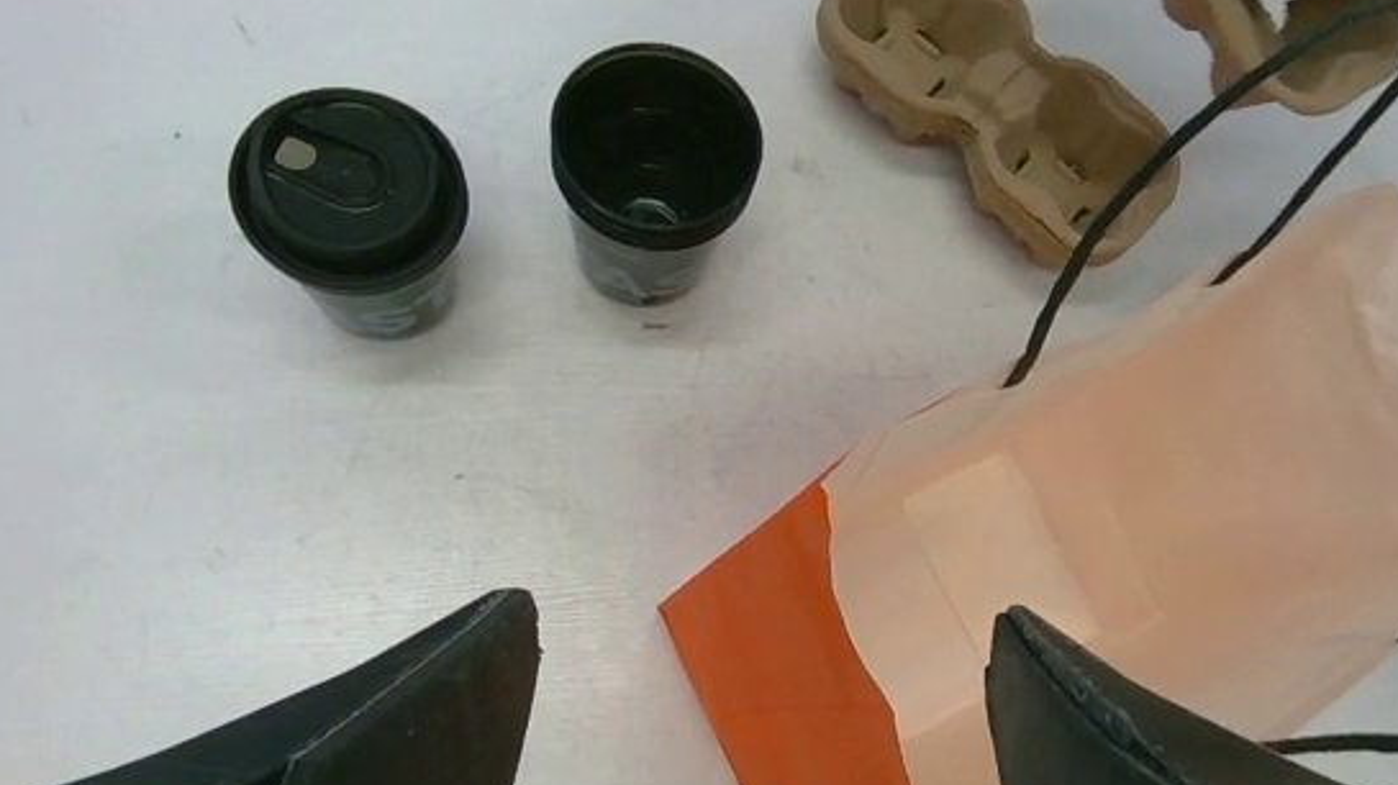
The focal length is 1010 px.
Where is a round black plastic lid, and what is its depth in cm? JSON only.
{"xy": [345, 178], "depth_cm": 39.5}
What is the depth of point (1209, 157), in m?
0.62
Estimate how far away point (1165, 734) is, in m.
0.09
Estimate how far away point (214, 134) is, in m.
0.49
